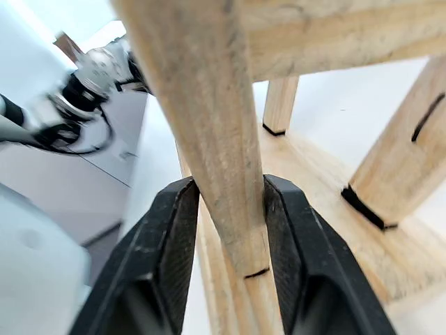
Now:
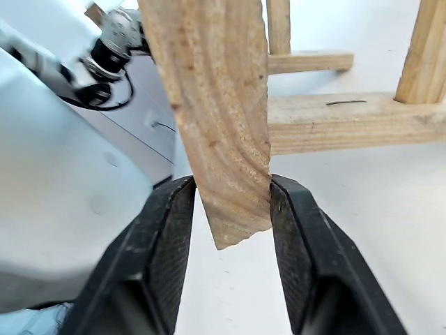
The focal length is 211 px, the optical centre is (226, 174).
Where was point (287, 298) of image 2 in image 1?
on the gripper
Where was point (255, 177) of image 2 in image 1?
moved
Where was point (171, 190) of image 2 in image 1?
on the gripper
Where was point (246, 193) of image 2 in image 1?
moved
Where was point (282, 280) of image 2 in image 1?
on the gripper
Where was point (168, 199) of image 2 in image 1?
on the gripper
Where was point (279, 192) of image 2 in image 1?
on the gripper
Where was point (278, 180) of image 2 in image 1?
on the gripper
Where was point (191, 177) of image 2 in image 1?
on the gripper
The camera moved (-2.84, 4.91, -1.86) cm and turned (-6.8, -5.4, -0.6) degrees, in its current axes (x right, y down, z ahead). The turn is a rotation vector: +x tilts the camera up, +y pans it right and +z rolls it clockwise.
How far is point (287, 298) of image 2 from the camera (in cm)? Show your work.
Match in image 1: it moves with the camera, so can't triangulate
Depth by eye ≈ 6.9 cm
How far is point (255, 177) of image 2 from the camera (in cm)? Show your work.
Match in image 1: it moved, so can't triangulate
Depth by eye ≈ 9.1 cm
